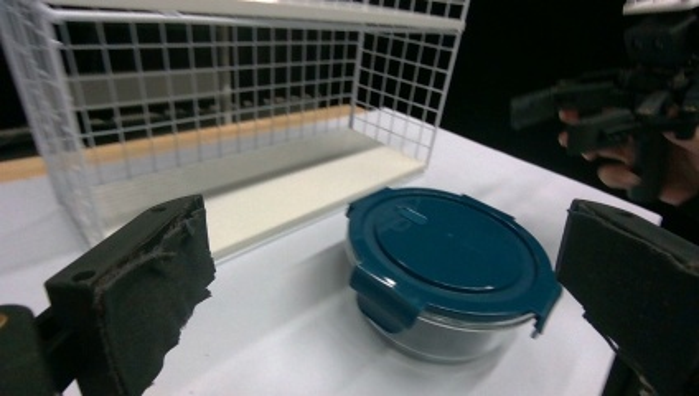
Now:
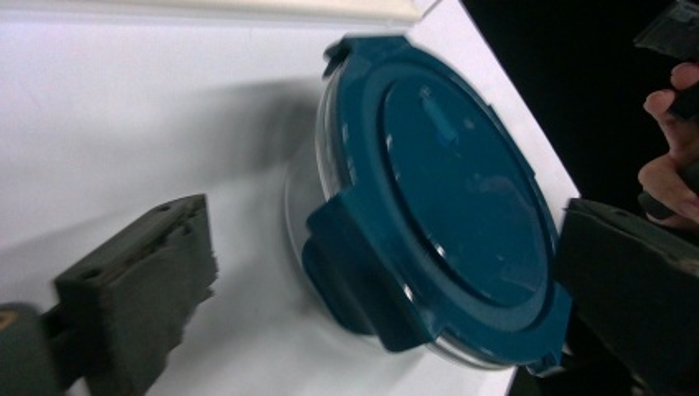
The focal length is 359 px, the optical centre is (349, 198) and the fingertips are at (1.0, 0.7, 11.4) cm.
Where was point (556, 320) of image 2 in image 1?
[542, 288]
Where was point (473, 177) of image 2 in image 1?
[447, 235]
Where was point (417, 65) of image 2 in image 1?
[398, 197]
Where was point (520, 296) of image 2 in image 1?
[503, 283]
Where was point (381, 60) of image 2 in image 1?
[371, 205]
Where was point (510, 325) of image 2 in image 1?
[495, 299]
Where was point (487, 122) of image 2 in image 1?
[458, 203]
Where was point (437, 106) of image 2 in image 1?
[412, 209]
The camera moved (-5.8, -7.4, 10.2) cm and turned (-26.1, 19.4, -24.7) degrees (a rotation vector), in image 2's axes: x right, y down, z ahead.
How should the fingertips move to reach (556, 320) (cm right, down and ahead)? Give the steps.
Match in image 1: (542, 288)
Lens distortion: small
Corrected for the turn = (542, 288) rotated by (26.1, -19.4, 24.7) degrees = (388, 163)
Disparity in x = 388 − 556 = -168 px
Pixels from centre = 388 − 349 = 39 px
Depth = (focal length × move right − pixels from centre × move ahead) ÷ disparity = (359 × (-5.8) − 39 × 10.2) ÷ (-168) = (-2082.2 − 397.8) ÷ (-168) = -2480 ÷ (-168) = 14.8 cm
Right of the camera = (x − centre x) × depth ÷ focal length = (556 − 349) × 14.8 ÷ 359 = 8.5 cm
Down from the camera = (y − centre y) × depth ÷ focal length = (320 − 198) × 14.8 ÷ 359 = 5.0 cm
Offset = (right, down, depth) − fingertips = (8.5, 5.0, 14.8) − (1.0, 0.7, 11.4) = (7.5, 4.3, 3.4) cm
Between the fingers? no
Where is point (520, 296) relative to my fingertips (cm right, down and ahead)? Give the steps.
Match in image 1: (503, 283)
Lens distortion: small
Corrected for the turn = (503, 283) rotated by (26.1, -19.4, 24.7) degrees = (362, 147)
Disparity in x = 362 − 520 = -158 px
Pixels from centre = 362 − 349 = 13 px
Depth = (focal length × move right − pixels from centre × move ahead) ÷ disparity = (359 × (-5.8) − 13 × 10.2) ÷ (-158) = (-2082.2 − 132.6) ÷ (-158) = -2214.8 ÷ (-158) = 14.0 cm
Right of the camera = (x − centre x) × depth ÷ focal length = (520 − 349) × 14.0 ÷ 359 = 6.7 cm
Down from the camera = (y − centre y) × depth ÷ focal length = (296 − 198) × 14.0 ÷ 359 = 3.8 cm
Offset = (right, down, depth) − fingertips = (6.7, 3.8, 14.0) − (1.0, 0.7, 11.4) = (5.7, 3.1, 2.6) cm
Between the fingers? no
